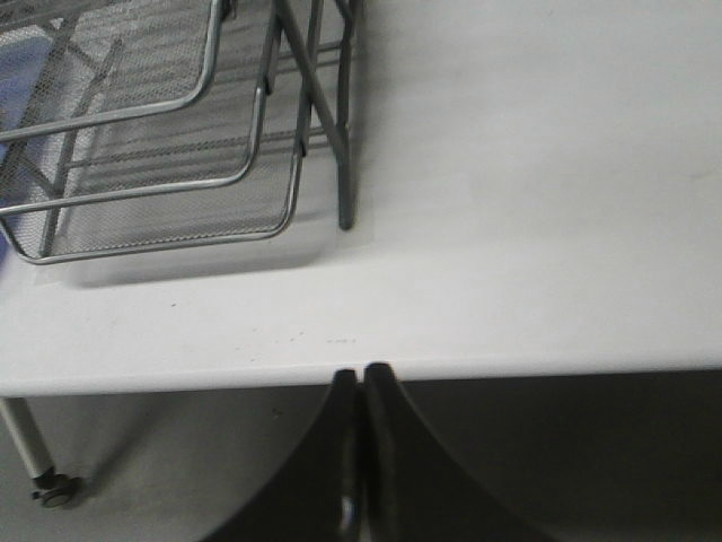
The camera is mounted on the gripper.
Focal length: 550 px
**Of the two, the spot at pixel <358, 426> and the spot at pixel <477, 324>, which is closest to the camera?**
spot at pixel <358, 426>

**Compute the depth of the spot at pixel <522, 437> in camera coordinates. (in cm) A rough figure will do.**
102

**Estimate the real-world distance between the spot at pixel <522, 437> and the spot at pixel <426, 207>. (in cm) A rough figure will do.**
75

